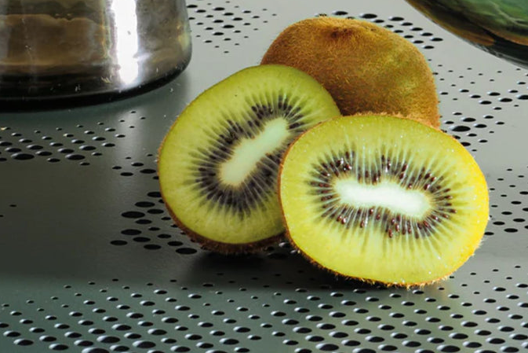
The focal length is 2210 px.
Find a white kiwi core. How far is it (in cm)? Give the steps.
Pixel: (382, 196)
Opposite edges: (333, 186), (431, 207)
Apparent span = √((431 - 333)² + (207 - 186)²) = 100 px
Real span ≈ 2.7 cm
Depth = focal length × real span / apparent span = 2210 × 2.7 / 100 = 59.7 cm
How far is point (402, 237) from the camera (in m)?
0.595
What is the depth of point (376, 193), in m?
0.600
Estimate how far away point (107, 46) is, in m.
0.730
